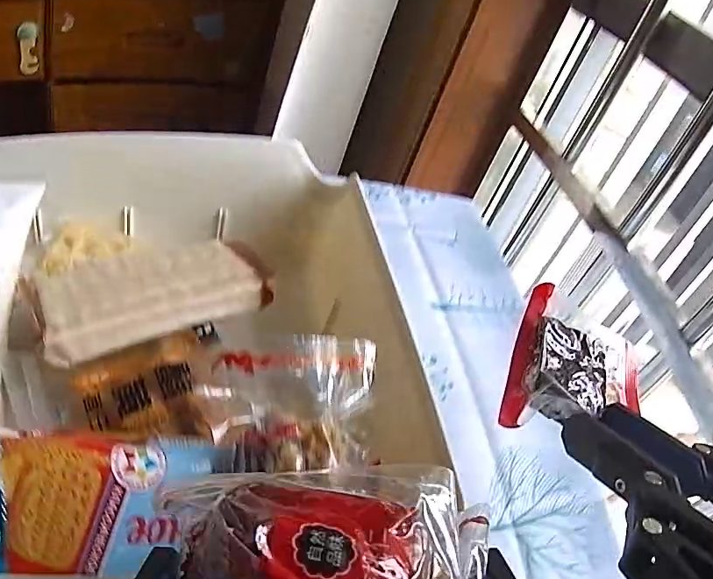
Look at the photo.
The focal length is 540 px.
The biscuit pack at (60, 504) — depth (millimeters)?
That's 142 millimeters.
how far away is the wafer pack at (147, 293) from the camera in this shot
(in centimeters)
It's about 24.1 centimeters away.
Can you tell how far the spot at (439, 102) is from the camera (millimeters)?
580 millimeters, roughly.
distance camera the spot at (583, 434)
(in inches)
7.2 inches.
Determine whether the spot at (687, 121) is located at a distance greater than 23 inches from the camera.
Nope.
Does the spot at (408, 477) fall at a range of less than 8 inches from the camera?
Yep.
